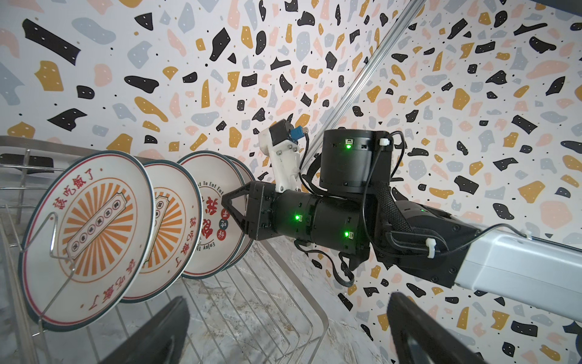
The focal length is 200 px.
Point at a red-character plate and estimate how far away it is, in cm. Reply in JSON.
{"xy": [217, 176], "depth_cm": 36.2}
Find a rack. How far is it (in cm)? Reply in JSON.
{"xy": [257, 317], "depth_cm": 39.2}
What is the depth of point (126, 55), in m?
0.339
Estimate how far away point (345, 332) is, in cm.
54.1
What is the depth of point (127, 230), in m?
0.224
